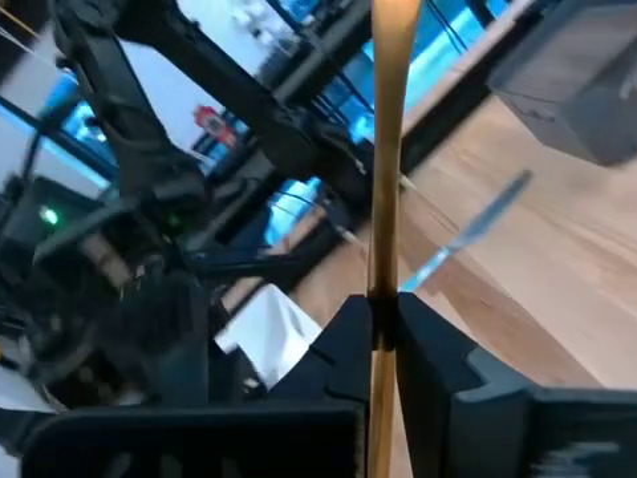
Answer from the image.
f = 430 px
quick q: the thin brown stick near (386, 133) under 4.2 cm from the cam?
(A) No
(B) Yes
Answer: (A)
distance camera the spot at (250, 234)
(A) 99.5 cm
(B) 64.6 cm
Answer: (A)
Can you tell how far the spot at (349, 368) is from the camera?
(A) 32.3 cm
(B) 6.7 cm
(C) 71.0 cm
(D) 14.7 cm
Answer: (B)
The thin brown stick near (386, 133) from the spot at (344, 163), distance?
(A) 95.4 cm
(B) 49.4 cm
(C) 25.6 cm
Answer: (B)
